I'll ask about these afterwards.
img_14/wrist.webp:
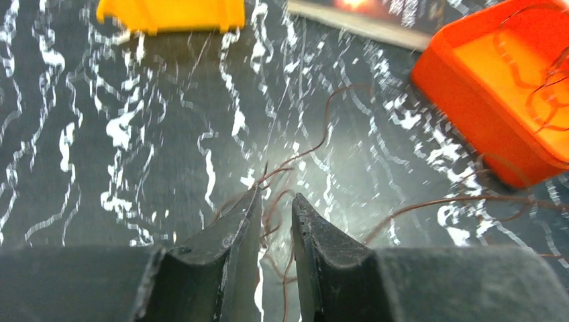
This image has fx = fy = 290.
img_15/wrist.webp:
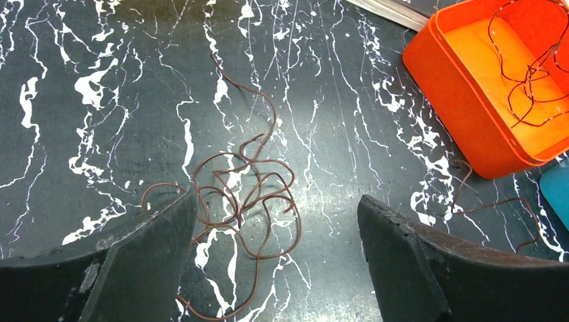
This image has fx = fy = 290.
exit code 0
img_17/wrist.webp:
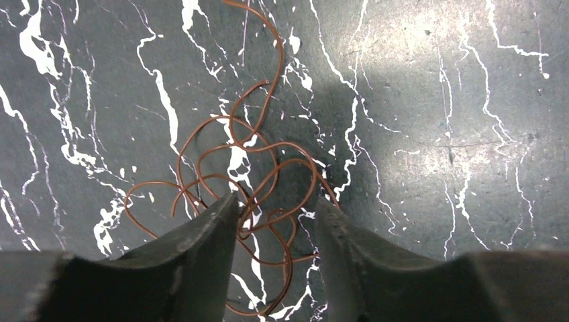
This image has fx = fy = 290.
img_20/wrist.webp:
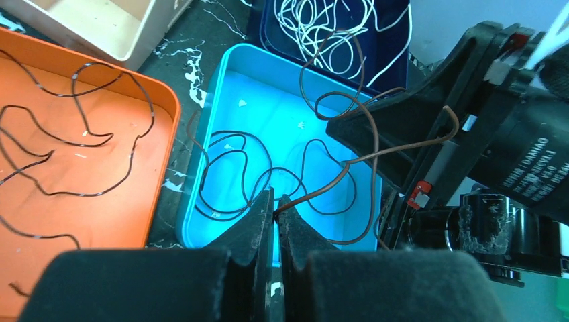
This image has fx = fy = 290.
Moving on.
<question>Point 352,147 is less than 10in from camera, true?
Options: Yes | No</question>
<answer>Yes</answer>
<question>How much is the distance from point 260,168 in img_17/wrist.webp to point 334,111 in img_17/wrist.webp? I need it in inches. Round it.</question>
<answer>2in</answer>
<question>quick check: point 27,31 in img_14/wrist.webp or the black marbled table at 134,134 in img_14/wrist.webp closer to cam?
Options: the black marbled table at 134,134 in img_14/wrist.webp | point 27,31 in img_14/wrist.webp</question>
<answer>the black marbled table at 134,134 in img_14/wrist.webp</answer>
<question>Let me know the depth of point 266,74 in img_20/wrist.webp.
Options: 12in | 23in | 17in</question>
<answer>12in</answer>
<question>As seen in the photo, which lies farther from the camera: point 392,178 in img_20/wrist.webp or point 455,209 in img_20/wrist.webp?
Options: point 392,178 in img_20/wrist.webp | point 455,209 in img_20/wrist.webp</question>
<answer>point 455,209 in img_20/wrist.webp</answer>
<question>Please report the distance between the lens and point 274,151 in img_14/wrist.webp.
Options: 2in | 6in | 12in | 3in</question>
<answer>12in</answer>
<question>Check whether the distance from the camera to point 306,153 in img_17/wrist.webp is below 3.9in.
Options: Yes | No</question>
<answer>No</answer>
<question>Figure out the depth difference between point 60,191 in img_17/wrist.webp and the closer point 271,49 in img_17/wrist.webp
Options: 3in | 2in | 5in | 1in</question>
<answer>3in</answer>
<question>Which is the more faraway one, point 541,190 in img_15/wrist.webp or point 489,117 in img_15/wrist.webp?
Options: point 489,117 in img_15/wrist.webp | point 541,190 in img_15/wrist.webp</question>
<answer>point 541,190 in img_15/wrist.webp</answer>
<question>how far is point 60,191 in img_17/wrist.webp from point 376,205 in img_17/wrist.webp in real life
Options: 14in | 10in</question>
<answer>10in</answer>
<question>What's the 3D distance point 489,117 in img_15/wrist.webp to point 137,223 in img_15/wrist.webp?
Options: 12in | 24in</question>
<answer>12in</answer>
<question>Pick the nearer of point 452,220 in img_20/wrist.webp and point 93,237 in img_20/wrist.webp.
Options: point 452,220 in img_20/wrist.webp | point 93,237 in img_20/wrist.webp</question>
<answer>point 93,237 in img_20/wrist.webp</answer>
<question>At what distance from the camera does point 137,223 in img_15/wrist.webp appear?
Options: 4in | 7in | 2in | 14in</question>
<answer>4in</answer>
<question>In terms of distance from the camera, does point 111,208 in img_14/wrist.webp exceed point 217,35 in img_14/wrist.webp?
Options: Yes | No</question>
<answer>No</answer>
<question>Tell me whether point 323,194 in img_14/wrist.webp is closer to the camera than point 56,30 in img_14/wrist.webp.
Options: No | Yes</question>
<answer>Yes</answer>
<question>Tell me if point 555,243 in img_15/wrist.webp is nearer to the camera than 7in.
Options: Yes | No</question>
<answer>No</answer>
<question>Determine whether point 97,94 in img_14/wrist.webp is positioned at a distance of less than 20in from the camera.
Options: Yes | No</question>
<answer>Yes</answer>
